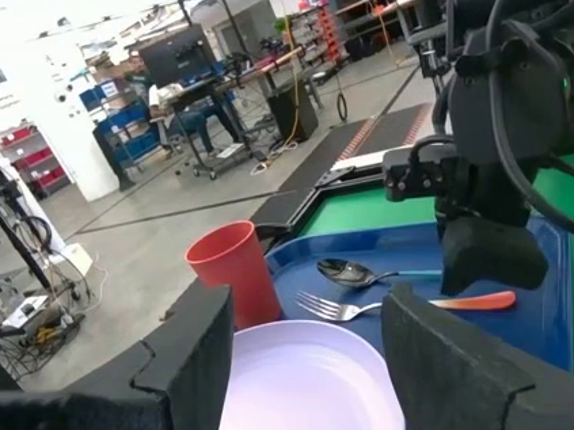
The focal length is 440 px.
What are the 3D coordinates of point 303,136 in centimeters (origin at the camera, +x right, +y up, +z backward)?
(15.5, 77.3, -437.4)

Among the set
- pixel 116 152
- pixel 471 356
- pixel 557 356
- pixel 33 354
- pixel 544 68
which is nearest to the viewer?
pixel 471 356

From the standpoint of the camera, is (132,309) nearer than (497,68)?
No

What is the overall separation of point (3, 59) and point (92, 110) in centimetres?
105.0

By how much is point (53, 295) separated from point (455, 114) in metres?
3.257

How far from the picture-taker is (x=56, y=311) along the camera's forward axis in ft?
9.312

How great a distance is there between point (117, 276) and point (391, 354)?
345.5 cm

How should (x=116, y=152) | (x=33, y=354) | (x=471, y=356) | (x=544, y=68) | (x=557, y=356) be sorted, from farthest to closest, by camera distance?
(x=116, y=152) → (x=33, y=354) → (x=557, y=356) → (x=544, y=68) → (x=471, y=356)

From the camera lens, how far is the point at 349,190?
74.5 centimetres

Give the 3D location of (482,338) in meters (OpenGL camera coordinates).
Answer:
(0.034, -0.021, -0.077)

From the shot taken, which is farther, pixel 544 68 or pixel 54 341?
pixel 54 341

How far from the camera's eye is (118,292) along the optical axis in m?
2.995

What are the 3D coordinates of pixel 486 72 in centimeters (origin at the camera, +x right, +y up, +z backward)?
(10.9, 7.8, -24.8)

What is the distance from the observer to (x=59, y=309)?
284.8 cm

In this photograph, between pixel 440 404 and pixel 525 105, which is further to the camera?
pixel 525 105

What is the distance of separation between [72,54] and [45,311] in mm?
3533

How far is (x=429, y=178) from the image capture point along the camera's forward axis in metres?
0.343

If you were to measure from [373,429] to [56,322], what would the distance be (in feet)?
9.929

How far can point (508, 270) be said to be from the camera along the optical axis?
285 millimetres

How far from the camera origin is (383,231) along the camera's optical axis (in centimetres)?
54.2

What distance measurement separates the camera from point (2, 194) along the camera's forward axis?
2858mm

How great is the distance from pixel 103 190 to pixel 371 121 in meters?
3.462

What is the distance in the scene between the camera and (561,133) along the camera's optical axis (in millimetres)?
235
